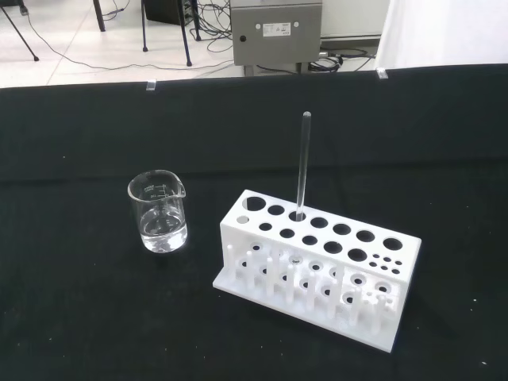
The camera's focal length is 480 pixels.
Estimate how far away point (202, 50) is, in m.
2.89
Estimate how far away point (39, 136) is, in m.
0.90
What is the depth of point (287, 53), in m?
2.49
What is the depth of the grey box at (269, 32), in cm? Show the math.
Real size ≈ 43.5 cm
Opposite edges: (232, 32), (320, 32)
Size in pixels = 320 - 232 = 88 px
Distance from the camera = focal length · real size / size in pixels = 480 · 43.5 / 88 = 237.3 cm
